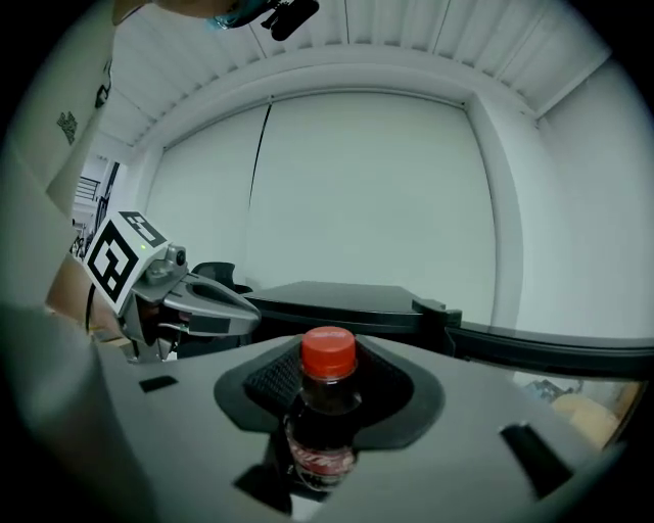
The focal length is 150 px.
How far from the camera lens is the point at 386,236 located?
87.3 centimetres

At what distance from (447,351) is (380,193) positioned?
0.916 metres

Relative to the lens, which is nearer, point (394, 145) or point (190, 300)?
point (190, 300)

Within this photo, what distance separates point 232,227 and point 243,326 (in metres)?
1.115

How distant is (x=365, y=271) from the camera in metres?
0.887

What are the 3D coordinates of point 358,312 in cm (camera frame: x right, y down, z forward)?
(4.6, 8.2, 23.8)

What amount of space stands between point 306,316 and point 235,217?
1.084 m

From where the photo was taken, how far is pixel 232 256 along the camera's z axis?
39.87 inches

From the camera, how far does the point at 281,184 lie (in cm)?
96.0

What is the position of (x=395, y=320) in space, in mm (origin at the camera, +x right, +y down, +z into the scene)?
(106, 94, 225)

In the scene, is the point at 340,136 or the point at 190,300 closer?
the point at 190,300

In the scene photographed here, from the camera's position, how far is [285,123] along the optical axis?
3.189 feet

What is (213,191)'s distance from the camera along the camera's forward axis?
105.4 cm

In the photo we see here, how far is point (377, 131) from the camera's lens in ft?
2.894

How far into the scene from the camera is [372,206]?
2.900 ft

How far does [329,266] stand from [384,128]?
107.2 centimetres

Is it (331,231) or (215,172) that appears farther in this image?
(215,172)
